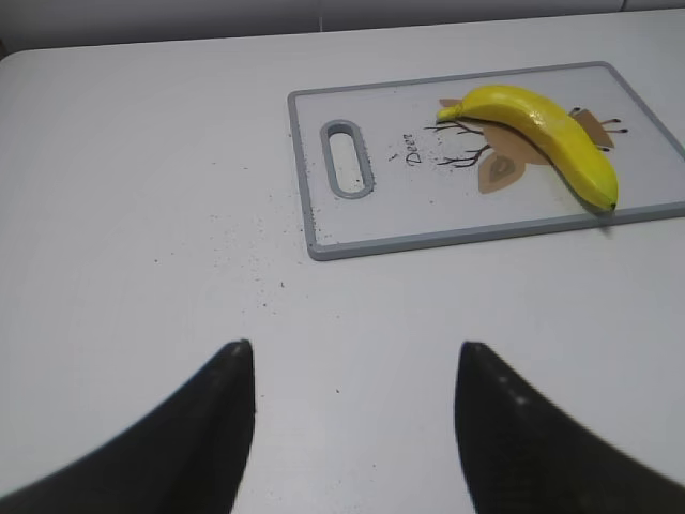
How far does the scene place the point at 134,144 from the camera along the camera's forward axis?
0.521 m

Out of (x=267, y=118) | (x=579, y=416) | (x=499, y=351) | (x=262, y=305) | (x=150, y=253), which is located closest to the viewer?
(x=579, y=416)

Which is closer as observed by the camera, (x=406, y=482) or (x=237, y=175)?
(x=406, y=482)

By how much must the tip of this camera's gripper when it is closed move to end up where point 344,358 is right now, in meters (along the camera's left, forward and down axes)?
(0.003, 0.254, 0.051)

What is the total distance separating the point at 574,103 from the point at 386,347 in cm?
34.3

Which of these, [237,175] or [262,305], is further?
[237,175]

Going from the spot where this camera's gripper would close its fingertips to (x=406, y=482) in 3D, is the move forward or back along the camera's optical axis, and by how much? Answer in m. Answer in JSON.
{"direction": "forward", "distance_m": 0.201}

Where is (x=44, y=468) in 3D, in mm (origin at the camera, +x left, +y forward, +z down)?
(186, 328, 141)

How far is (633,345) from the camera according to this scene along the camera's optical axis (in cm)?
37.9

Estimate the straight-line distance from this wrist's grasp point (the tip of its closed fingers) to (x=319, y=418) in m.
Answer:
0.242

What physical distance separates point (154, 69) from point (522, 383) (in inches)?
23.80

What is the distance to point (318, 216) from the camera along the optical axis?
45.1 cm

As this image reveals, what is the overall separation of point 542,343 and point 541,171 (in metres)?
0.174

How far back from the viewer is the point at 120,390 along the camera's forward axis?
0.359 metres

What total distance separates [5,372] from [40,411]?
0.145ft

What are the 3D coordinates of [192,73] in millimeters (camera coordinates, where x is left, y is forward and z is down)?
(173, 596, -189)

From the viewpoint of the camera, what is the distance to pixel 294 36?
25.38 inches

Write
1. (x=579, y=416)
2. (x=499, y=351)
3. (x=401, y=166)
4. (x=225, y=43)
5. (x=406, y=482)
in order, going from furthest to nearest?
(x=225, y=43) → (x=401, y=166) → (x=499, y=351) → (x=579, y=416) → (x=406, y=482)

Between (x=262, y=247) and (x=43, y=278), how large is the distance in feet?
0.565

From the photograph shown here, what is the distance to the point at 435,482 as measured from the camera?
1.055 ft

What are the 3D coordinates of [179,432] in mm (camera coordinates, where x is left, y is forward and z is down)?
(25, 80, 29)

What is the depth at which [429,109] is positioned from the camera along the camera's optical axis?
542 millimetres

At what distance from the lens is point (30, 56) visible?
0.621 m

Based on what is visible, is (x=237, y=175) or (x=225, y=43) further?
(x=225, y=43)

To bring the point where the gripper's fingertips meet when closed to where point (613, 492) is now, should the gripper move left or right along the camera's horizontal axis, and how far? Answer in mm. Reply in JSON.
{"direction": "right", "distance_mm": 31}

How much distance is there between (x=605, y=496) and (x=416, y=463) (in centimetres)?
28.5

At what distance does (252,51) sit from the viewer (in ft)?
2.049
